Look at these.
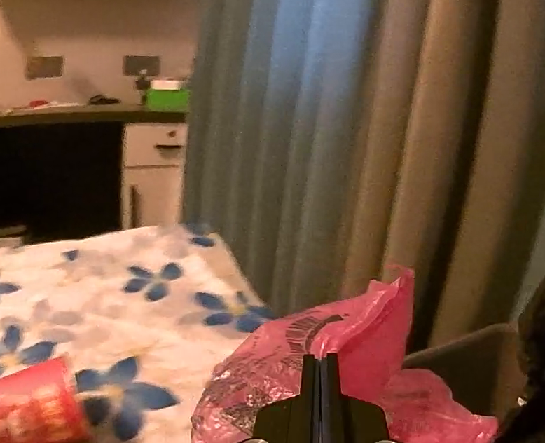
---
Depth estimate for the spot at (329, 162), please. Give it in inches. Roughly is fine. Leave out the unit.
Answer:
24
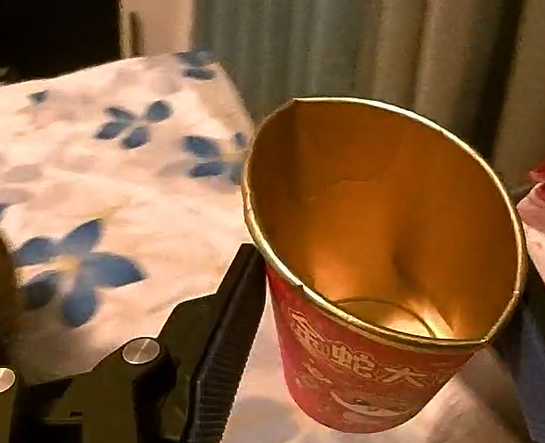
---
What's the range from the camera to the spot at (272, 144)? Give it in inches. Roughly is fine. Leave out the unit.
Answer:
5
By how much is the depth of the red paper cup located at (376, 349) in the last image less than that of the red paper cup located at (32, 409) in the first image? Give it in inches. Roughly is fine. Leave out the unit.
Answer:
6
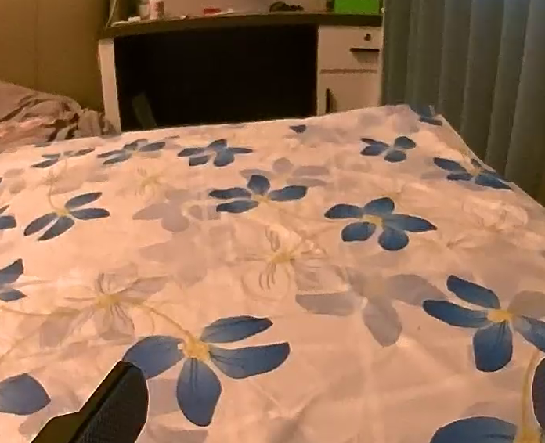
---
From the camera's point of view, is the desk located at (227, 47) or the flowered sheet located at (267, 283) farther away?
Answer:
desk
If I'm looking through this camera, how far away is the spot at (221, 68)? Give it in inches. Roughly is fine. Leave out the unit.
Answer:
65
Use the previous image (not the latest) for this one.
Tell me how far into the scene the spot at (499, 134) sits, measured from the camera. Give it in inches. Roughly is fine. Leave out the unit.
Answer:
16
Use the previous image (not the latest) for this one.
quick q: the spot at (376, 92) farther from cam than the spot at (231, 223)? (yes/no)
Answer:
yes
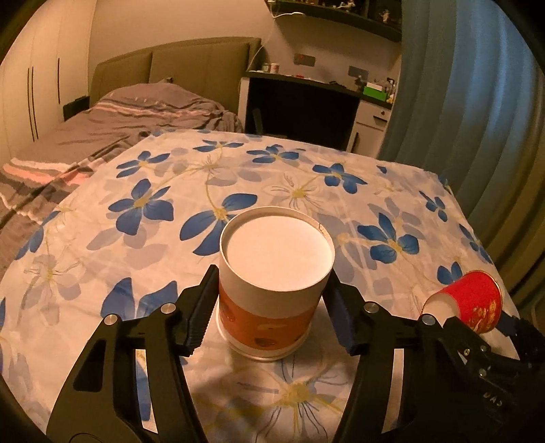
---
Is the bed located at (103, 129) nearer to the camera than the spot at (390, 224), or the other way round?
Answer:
spot at (390, 224)
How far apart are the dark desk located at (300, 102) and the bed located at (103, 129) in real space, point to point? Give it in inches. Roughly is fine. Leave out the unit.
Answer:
51
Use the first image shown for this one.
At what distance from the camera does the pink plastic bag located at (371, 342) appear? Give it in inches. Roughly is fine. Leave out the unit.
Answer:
5
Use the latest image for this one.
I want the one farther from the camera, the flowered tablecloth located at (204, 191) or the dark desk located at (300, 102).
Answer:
dark desk
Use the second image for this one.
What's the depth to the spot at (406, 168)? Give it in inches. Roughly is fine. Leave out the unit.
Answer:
5
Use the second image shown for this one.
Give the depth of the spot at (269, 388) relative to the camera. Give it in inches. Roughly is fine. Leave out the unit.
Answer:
10
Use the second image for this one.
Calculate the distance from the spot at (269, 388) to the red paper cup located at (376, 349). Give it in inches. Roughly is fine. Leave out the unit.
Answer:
7
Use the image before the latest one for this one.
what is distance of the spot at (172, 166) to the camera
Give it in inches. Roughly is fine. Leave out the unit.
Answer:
23
